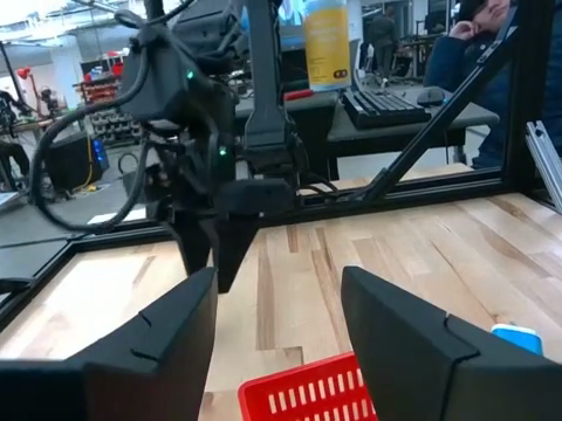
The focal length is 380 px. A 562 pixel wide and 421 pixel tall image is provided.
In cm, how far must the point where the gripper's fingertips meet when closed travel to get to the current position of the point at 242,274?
38.5

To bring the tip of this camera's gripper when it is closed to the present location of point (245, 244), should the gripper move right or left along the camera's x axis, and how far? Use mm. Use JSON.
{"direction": "left", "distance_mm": 34}

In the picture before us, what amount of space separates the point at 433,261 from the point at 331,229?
6.15 inches

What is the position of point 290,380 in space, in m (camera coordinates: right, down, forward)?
(0.006, 0.110, 0.245)

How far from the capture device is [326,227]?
0.584m

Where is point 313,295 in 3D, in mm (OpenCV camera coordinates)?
(35, 95, 428)

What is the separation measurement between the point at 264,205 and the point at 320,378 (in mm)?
137

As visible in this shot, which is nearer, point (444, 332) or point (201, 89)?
point (444, 332)

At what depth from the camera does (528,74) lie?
547 millimetres

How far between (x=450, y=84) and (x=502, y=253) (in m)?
0.731

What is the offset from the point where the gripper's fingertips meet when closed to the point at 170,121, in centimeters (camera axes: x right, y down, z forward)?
(-8.8, -9.0, 18.2)

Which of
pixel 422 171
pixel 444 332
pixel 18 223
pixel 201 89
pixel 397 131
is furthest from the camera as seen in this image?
pixel 18 223

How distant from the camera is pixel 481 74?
546 mm

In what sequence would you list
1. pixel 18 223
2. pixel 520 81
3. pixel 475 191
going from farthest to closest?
pixel 18 223
pixel 475 191
pixel 520 81

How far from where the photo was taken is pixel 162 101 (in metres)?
0.283

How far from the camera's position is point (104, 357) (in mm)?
56

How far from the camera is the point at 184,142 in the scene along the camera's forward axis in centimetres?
32.1

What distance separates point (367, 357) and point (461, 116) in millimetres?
831

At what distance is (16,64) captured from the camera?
4.248 metres

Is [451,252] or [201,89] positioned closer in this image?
[201,89]

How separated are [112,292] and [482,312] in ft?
1.396

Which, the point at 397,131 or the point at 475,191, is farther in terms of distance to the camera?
the point at 397,131

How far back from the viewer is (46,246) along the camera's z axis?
9.295ft

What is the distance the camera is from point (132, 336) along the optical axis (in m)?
0.063

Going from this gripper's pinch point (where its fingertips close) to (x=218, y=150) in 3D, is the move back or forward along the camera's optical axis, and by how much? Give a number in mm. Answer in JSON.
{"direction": "forward", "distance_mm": 208}

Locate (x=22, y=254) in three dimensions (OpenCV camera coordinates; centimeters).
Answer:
(-199.4, 33.9, 274.3)

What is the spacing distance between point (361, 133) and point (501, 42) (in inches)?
13.96
